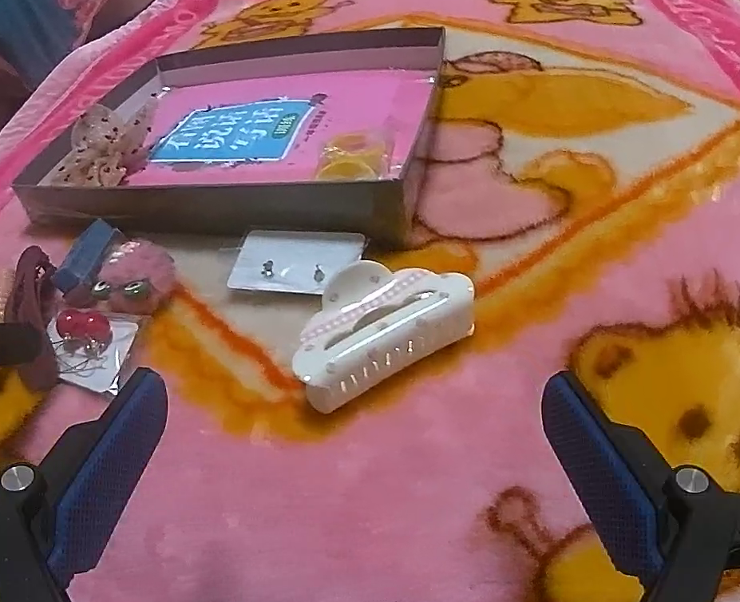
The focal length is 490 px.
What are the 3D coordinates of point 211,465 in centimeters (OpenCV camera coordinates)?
(-6.1, 6.6, 17.8)

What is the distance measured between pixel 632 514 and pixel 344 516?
113 millimetres

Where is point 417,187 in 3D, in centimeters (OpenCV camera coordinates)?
(2.7, -6.3, 26.8)

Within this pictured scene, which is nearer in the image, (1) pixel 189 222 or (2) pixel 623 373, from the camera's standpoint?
(2) pixel 623 373

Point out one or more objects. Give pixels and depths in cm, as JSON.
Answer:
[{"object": "earring card", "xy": [295, 262], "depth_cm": 23.7}, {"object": "speckled bow", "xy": [103, 149], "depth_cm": 33.1}, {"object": "shallow grey tray", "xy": [215, 205], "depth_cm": 25.1}]

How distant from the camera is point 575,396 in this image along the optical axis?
0.333 feet

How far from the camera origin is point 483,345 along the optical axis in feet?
0.66

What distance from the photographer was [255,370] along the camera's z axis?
20.7 centimetres

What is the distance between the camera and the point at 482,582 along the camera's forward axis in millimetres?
142

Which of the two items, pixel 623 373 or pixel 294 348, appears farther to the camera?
pixel 294 348

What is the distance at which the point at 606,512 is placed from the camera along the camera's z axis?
3.15 inches

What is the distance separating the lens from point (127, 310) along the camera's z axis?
0.739ft

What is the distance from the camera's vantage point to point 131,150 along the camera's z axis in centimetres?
32.7

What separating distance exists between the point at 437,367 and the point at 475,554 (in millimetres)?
78

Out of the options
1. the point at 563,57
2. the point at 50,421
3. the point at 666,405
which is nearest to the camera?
the point at 666,405

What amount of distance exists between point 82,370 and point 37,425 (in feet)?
0.12

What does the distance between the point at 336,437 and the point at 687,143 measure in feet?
0.97

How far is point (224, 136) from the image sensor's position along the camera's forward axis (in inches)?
13.55
